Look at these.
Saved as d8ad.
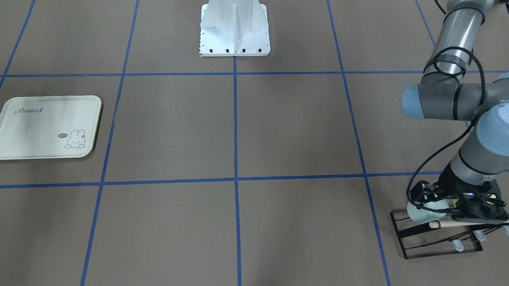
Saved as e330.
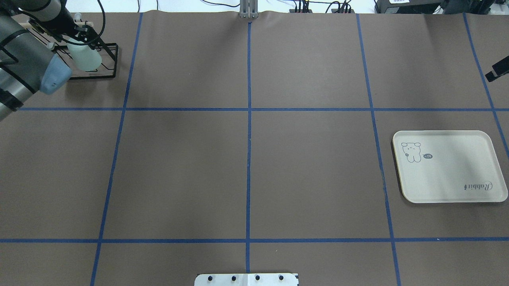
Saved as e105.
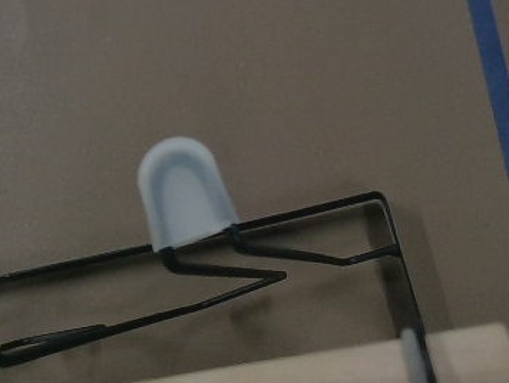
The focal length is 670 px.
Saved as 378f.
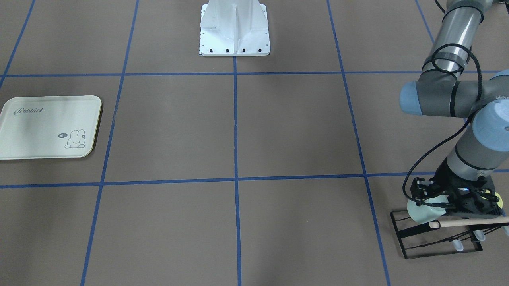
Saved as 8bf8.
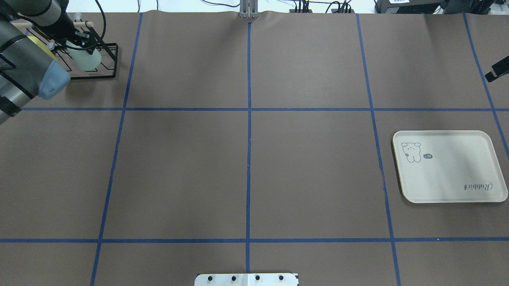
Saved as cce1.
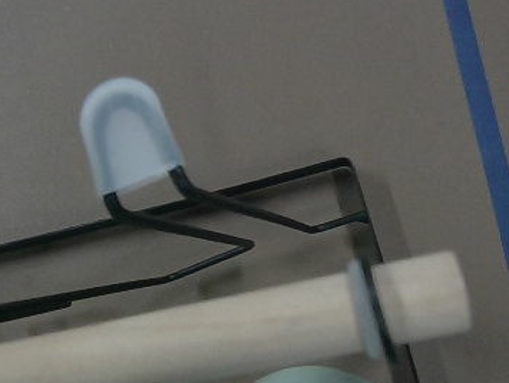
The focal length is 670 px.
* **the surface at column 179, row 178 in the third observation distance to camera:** 15.4 centimetres.
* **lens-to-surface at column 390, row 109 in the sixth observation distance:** 30.2 centimetres.
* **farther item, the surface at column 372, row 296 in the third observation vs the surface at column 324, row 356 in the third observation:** The surface at column 372, row 296 in the third observation.
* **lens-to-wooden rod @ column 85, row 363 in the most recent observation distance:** 12.1 centimetres.
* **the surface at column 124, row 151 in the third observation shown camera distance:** 33.8 centimetres.
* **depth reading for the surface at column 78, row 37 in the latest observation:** 34.1 centimetres.
